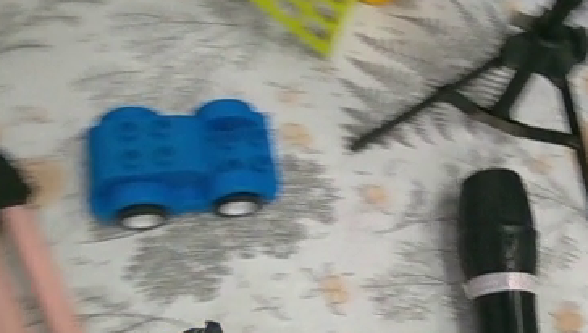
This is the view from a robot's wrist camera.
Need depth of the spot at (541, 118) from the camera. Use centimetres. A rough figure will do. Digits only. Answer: 44
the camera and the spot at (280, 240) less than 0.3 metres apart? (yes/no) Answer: No.
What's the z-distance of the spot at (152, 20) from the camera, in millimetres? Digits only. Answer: 451
